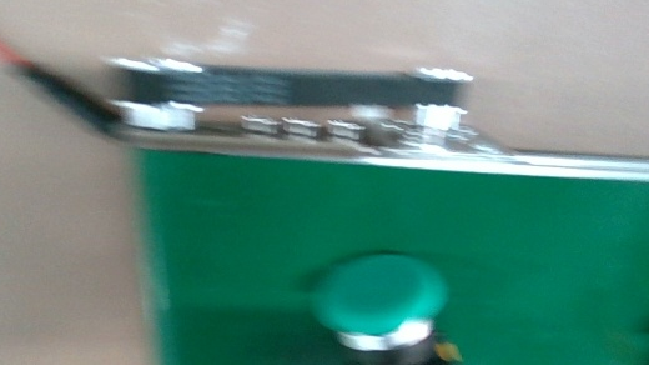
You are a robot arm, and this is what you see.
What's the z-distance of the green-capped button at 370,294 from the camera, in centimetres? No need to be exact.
18 cm.
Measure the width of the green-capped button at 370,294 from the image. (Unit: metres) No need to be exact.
0.03 m.
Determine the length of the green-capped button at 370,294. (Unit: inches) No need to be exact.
2 in.
